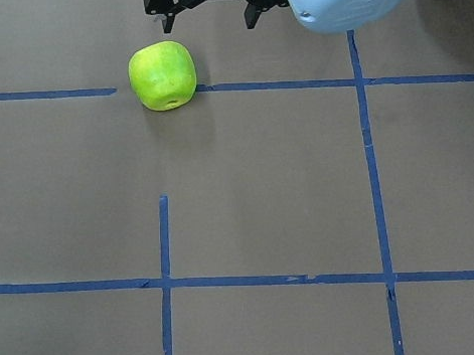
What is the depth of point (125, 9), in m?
0.938
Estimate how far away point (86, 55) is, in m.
0.910
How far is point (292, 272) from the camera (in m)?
0.786
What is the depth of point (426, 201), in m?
0.807
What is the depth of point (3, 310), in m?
0.779
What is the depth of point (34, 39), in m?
0.923
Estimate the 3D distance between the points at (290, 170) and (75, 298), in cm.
28.9
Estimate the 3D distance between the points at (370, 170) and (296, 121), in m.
0.104
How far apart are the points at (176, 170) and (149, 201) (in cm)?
5.0
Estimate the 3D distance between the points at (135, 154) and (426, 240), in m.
0.347
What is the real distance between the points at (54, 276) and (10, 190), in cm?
11.6
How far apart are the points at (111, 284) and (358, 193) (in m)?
0.304
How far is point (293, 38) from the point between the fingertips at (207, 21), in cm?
18.8
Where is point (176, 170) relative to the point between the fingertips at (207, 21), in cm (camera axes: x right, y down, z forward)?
-3.0, 16.9, 7.9
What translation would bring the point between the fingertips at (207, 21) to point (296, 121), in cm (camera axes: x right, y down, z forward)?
11.7, 11.1, 10.0
